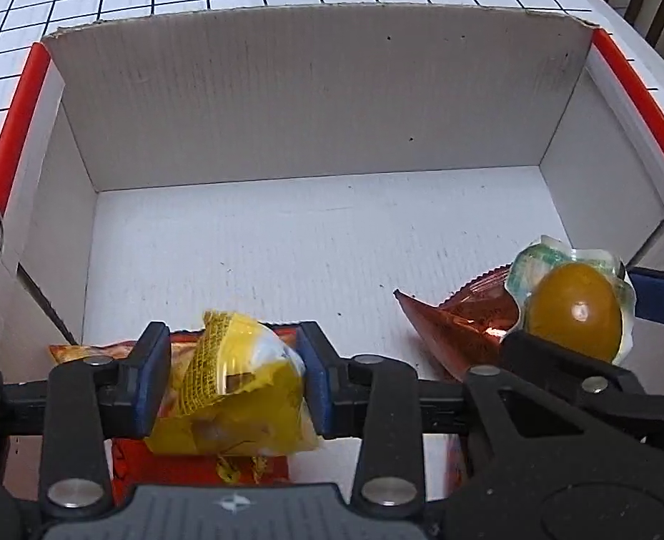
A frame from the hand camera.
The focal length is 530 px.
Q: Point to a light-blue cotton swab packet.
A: I'd need a view that shows the light-blue cotton swab packet, and this one doesn't.
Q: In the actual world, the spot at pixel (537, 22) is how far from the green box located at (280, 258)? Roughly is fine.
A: I don't see a green box.
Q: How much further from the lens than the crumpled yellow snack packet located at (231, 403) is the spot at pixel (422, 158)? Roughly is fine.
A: 7 in
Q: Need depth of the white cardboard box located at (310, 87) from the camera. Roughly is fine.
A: 10 in
